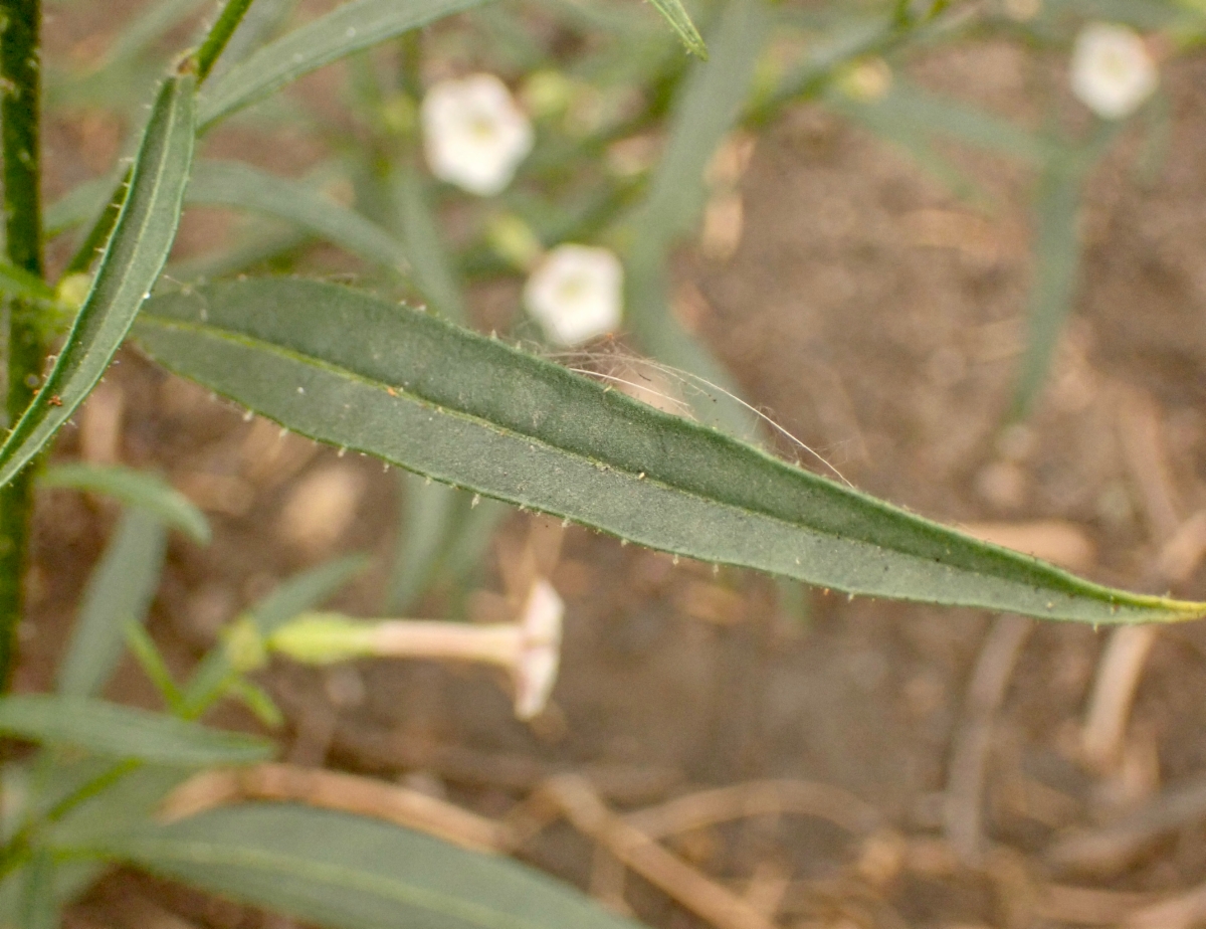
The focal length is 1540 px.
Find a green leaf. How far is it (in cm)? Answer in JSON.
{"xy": [1049, 272], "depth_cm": 17.3}
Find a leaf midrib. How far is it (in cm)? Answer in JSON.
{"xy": [626, 470], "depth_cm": 9.3}
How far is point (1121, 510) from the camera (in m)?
0.196
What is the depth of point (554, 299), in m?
0.181
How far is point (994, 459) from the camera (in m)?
0.197
